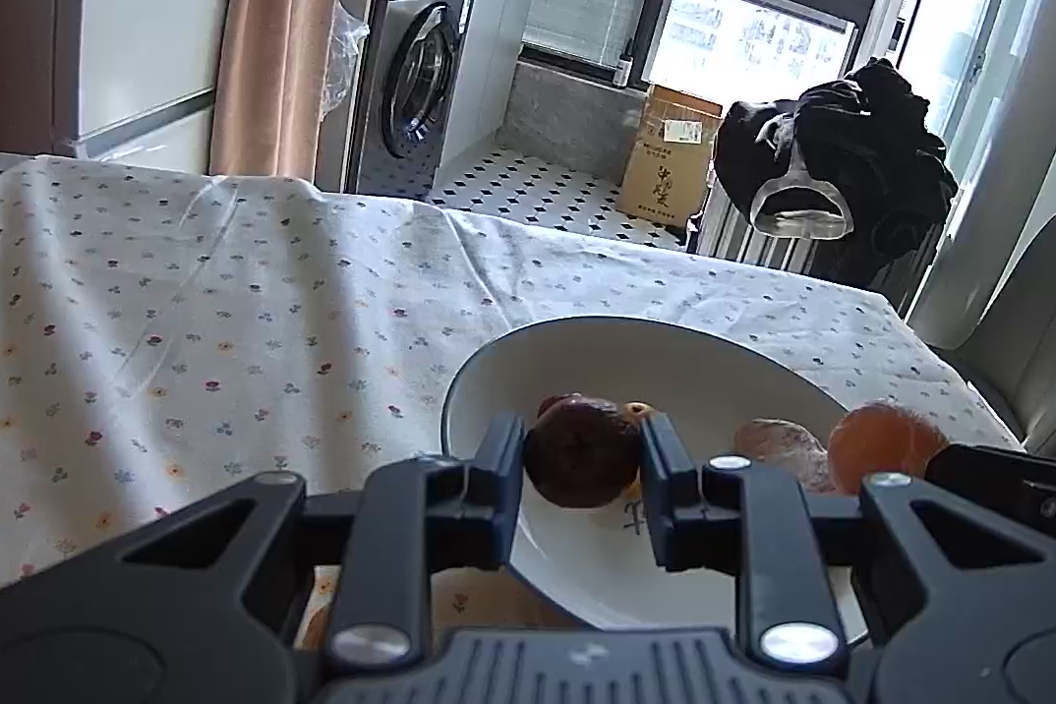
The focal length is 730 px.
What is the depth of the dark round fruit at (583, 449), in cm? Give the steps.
Physical size ≈ 2.1 cm
Edge pixels: (573, 507), (592, 399)
Apparent size = √((592 − 573)² + (507 − 399)²) = 110 px
Depth = focal length × physical size / apparent size = 730 × 2.1 / 110 = 13.9 cm
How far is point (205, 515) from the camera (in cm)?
8.0
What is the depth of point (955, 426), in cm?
43.2
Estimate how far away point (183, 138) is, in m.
1.040
